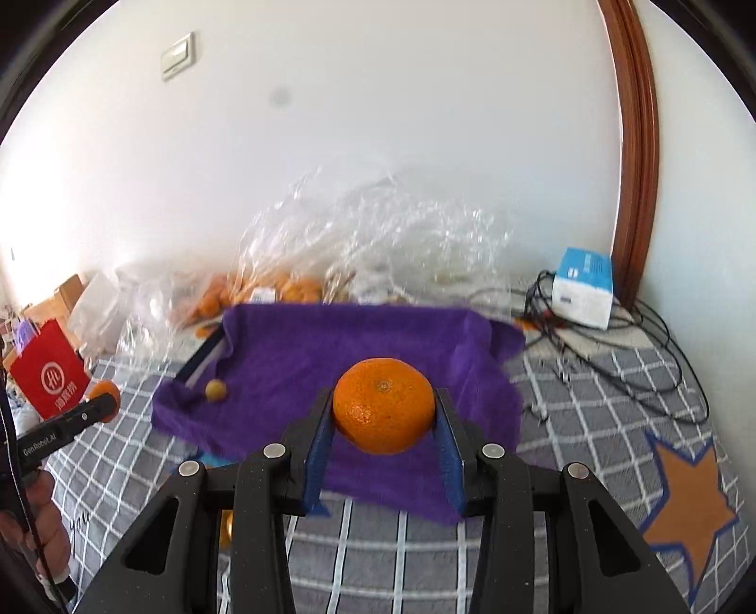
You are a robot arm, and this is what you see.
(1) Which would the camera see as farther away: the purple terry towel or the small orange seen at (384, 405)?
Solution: the purple terry towel
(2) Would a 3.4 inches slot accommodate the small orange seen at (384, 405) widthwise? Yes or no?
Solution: yes
